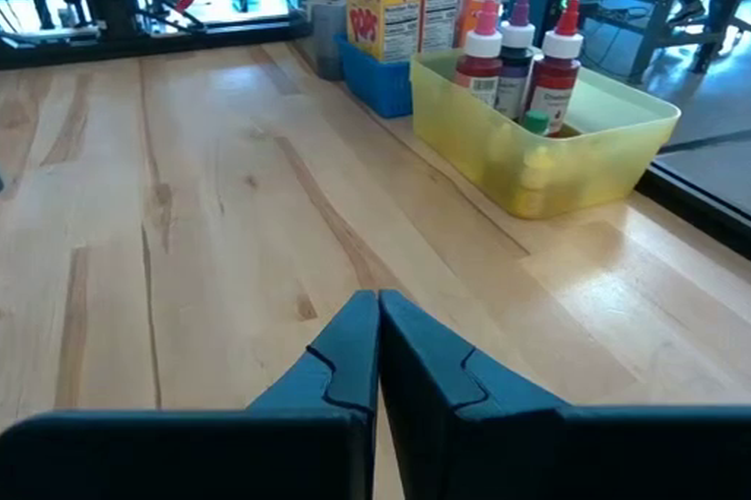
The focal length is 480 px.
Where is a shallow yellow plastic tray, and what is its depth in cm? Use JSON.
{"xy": [545, 177], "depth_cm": 30.9}
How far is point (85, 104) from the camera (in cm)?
49.8
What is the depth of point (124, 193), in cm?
36.1
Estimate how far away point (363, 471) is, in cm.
3.7
